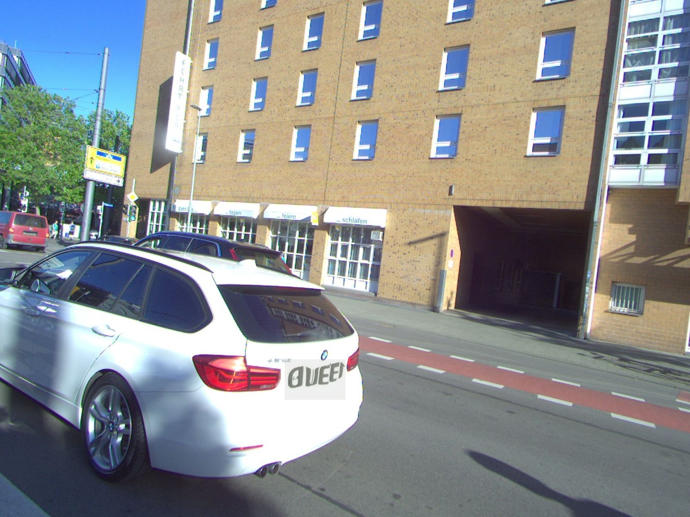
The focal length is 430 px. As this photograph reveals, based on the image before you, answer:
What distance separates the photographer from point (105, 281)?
10.8ft

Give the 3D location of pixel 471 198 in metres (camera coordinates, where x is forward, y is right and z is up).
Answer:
(17.01, 5.05, 2.31)

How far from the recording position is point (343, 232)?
2063 centimetres

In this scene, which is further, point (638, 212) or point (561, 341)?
point (638, 212)

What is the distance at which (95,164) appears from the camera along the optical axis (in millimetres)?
24911

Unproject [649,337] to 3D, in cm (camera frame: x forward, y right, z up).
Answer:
(1406, 1025, -256)

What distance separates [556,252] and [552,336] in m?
17.8

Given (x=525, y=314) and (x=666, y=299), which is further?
(x=525, y=314)

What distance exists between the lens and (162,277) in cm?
297

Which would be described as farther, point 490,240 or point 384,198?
point 490,240

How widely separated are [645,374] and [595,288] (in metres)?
5.21

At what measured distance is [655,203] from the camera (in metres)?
14.3

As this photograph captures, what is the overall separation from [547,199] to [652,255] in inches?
150

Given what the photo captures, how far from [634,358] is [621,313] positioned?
3.01 m

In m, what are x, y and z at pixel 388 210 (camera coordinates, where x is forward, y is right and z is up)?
(18.93, 1.93, 2.03)

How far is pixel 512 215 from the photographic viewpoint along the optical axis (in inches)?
730

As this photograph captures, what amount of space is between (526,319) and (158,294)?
696 inches

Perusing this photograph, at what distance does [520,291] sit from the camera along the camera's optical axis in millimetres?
28531

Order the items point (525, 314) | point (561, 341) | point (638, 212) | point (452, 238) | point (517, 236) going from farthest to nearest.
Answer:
point (517, 236) > point (525, 314) > point (452, 238) > point (638, 212) > point (561, 341)

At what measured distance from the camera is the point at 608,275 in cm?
1484

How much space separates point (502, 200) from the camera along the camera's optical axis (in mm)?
16292

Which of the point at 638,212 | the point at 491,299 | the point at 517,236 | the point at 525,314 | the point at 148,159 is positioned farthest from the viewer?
the point at 148,159

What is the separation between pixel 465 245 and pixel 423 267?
2754mm
